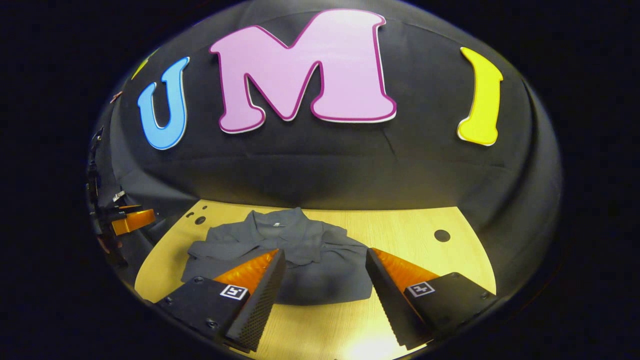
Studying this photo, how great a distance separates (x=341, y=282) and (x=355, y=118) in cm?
37.1

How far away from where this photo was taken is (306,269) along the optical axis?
1.016ft

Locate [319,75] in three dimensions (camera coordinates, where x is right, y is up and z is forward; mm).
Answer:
(-3, 224, 227)

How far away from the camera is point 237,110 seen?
277 mm

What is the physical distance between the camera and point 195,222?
486 millimetres

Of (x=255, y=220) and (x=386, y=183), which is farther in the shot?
(x=255, y=220)

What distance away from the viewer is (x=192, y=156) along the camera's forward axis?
0.383 meters

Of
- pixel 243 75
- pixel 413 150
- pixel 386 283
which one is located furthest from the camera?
pixel 413 150

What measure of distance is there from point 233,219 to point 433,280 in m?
0.594

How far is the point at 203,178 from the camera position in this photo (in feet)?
1.523

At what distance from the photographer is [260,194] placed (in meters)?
0.494

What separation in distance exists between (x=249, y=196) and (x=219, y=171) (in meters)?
0.143

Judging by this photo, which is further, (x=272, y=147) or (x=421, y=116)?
(x=272, y=147)

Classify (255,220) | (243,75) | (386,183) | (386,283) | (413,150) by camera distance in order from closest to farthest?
(386,283), (243,75), (413,150), (386,183), (255,220)

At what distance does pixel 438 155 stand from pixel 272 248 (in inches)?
19.91

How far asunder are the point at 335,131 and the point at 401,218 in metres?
0.354

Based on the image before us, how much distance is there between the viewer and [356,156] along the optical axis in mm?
343

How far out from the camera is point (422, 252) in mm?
311

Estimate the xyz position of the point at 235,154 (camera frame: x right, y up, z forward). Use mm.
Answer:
(-224, 89, 369)

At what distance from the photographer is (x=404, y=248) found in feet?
1.114

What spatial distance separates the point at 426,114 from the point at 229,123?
0.429m

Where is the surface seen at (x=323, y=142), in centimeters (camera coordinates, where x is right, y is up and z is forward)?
(0.5, 9.9, 32.6)

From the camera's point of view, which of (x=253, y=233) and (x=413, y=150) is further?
(x=253, y=233)
